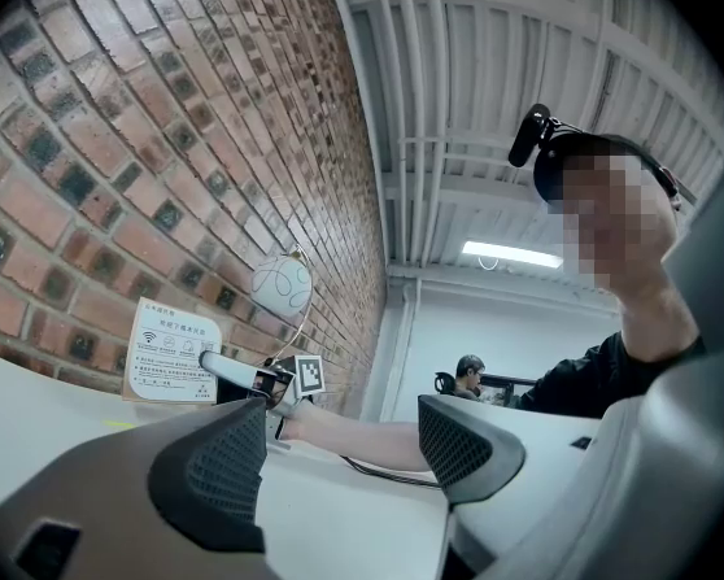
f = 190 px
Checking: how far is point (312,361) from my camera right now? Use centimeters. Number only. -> 30.6
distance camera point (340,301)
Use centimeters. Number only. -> 112.0
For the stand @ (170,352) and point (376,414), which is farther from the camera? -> point (376,414)
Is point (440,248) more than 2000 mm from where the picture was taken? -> yes
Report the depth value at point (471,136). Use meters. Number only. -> 1.315
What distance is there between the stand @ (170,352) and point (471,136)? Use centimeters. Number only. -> 211.9
